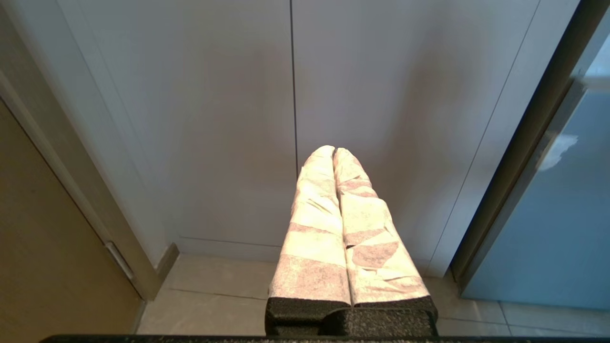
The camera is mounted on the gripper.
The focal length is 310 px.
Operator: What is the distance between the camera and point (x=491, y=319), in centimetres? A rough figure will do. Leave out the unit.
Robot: 103
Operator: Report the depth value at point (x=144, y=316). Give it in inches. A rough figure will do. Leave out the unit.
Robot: 42
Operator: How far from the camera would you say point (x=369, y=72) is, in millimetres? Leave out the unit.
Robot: 696
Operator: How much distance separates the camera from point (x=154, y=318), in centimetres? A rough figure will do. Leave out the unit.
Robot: 105
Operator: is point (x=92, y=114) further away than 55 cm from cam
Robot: Yes.
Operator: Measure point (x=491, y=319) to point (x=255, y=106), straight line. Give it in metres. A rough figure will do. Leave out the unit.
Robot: 1.02
